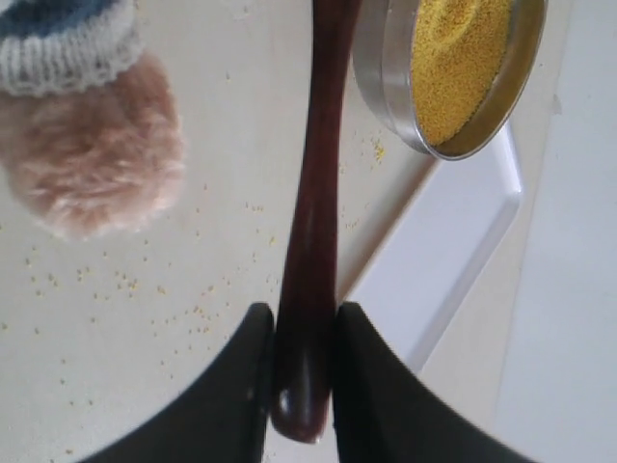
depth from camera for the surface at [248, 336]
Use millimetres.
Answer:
approx. 97 millimetres
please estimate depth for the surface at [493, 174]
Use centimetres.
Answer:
approx. 48.3 centimetres
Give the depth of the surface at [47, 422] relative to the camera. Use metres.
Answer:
approx. 0.233 metres
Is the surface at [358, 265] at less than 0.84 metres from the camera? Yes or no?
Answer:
yes
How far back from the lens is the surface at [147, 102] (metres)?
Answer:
approx. 0.121 metres
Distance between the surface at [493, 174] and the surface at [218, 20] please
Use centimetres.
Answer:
approx. 35.0 centimetres
